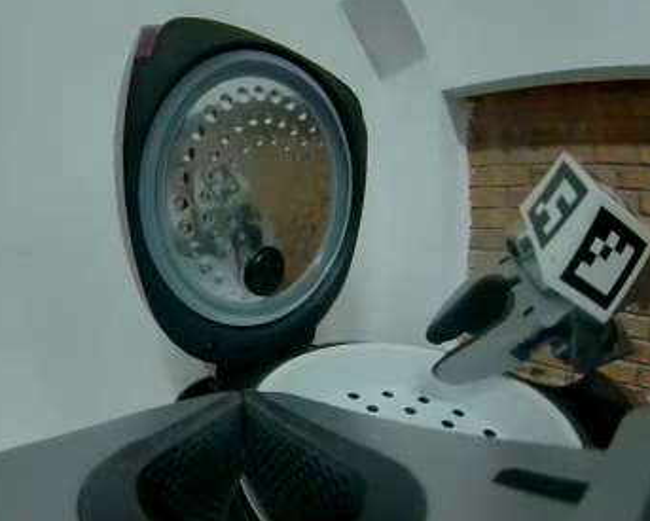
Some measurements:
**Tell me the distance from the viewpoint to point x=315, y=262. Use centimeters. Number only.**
30.7

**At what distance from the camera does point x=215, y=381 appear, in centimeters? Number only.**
21.5

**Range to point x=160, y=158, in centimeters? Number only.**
14.8

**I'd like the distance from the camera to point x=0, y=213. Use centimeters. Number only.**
16.8

